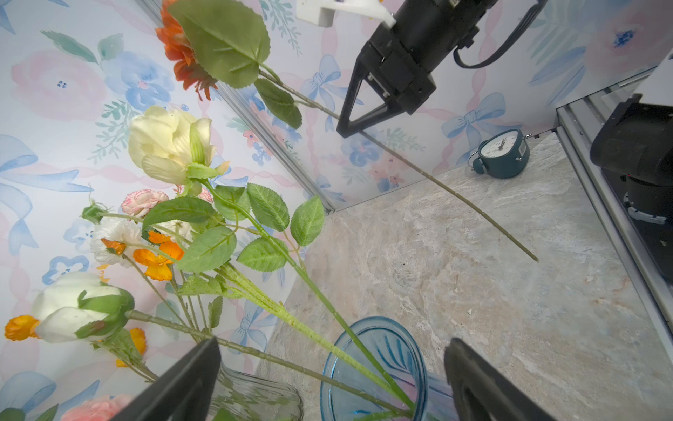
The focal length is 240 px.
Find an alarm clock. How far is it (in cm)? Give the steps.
Location: (503, 152)
Edge pixels: (492, 137), (509, 177)
Size in the image = √((509 - 492)² + (177 - 137)²) = 43 px
Real size ≈ 9.3 cm
Depth = focal length × real size / size in the image = 240 × 9.3 / 43 = 51.9 cm
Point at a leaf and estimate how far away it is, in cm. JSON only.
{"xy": [225, 29], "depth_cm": 18.4}
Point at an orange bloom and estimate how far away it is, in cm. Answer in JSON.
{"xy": [190, 73], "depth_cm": 21.9}
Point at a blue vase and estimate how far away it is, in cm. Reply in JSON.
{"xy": [382, 334], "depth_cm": 22.4}
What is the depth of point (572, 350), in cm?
28.4
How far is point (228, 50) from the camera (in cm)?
19.0
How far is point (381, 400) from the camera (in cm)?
22.4
